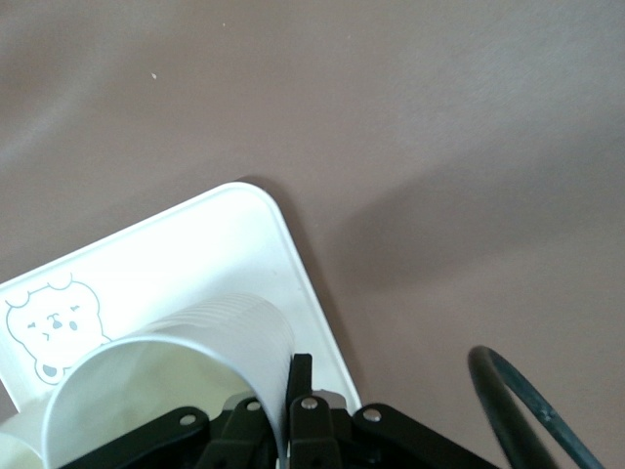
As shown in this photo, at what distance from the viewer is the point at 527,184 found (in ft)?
0.811

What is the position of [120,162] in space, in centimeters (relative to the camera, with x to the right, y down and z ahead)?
(-15.2, -5.7, 29.4)

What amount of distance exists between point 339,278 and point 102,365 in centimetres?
17.4

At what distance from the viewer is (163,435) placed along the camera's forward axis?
0.334 feet

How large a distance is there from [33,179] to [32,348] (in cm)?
15.6

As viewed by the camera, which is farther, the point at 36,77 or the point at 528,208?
the point at 36,77

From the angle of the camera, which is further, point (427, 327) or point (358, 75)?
point (427, 327)

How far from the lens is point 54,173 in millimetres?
306

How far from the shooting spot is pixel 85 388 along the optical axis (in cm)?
13.4

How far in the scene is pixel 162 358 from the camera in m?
0.177

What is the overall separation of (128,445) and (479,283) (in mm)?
236

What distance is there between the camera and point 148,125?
0.284m

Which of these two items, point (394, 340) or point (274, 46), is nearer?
point (274, 46)

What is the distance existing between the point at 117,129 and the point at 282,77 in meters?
0.135

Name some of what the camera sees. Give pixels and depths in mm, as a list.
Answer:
- cup (166, 380): 177 mm

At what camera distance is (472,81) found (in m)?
0.241

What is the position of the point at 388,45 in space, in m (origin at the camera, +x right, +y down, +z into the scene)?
(0.048, -0.125, 0.246)

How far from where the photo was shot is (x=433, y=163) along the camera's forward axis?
255mm
